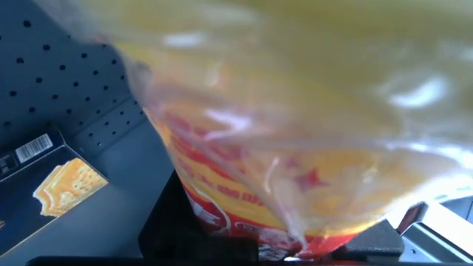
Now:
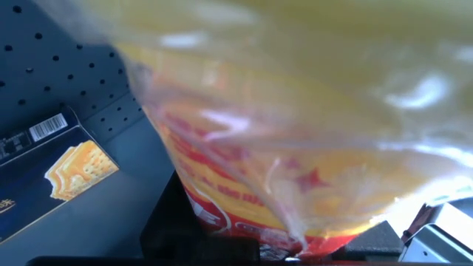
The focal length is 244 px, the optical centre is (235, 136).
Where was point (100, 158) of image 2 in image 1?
[89, 174]
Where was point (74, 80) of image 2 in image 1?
[59, 100]
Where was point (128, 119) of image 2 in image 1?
[117, 132]
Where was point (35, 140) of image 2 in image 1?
[21, 161]
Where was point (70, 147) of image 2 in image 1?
[57, 166]
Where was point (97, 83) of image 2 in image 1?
[83, 100]
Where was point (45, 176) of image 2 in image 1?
[33, 195]
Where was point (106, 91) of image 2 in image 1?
[93, 107]
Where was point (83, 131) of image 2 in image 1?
[69, 150]
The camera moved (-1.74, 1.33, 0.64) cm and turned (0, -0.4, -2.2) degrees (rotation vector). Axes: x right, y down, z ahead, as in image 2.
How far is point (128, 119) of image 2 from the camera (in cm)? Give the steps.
Match in image 1: (117, 132)
Lens distortion: small
With the camera's turn undone = (117, 132) rotated by (0, 0.4, 2.2) degrees = (119, 128)
Parallax in x = 119 - 128 = -9 px, too small to triangulate
Depth by eye ≈ 37.8 cm
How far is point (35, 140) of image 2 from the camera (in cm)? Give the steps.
Match in image 1: (21, 161)
Lens distortion: small
With the camera's turn undone = (21, 161) rotated by (0, 0.4, 2.2) degrees = (23, 153)
Parallax in y = 153 - 140 = 13 px
Pixels from centre = 153 - 136 = 17 px
Depth = (focal length · move down - pixels from centre · move ahead) / parallax = (244 · 1.33 - 17 · 0.64) / 13 = (324.52 - 10.88) / 13 = 313.64 / 13 = 24.1 cm
